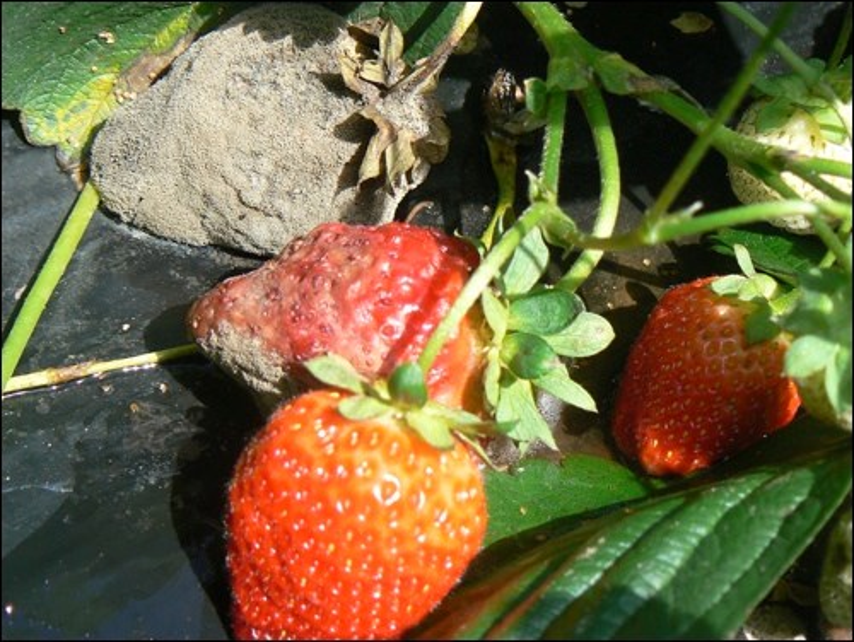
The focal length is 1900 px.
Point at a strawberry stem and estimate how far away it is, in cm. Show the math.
Position in the image: (605, 185)
Endpoints: (574, 291), (598, 87)
Span in pixels = √((598 − 574)² + (291 − 87)²) = 205 px
Real span ≈ 2.8 cm
Distance from the camera = focal length × real span / span in pixels = 1900 × 2.8 / 205 = 26.0 cm
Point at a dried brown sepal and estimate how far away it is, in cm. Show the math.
Position in the image: (393, 105)
Endpoints: (369, 21), (415, 180)
Span in pixels = √((415 − 369)² + (180 − 21)²) = 166 px
Real span ≈ 2.4 cm
Distance from the camera = focal length × real span / span in pixels = 1900 × 2.4 / 166 = 27.5 cm
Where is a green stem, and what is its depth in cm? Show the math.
Position in the image: (675, 224)
Endpoints: (552, 238), (818, 207)
Span in pixels = √((818 − 552)² + (238 − 207)²) = 268 px
Real span ≈ 3.1 cm
Distance from the camera = focal length × real span / span in pixels = 1900 × 3.1 / 268 = 22.0 cm
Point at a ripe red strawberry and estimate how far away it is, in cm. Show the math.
Position in the image: (349, 311)
Endpoints: (188, 318), (479, 311)
Span in pixels = √((479 − 188)² + (318 − 311)²) = 291 px
Real span ≈ 3.8 cm
Distance from the camera = focal length × real span / span in pixels = 1900 × 3.8 / 291 = 24.8 cm
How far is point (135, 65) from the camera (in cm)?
29.2
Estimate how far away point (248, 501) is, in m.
0.24
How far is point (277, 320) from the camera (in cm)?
24.9
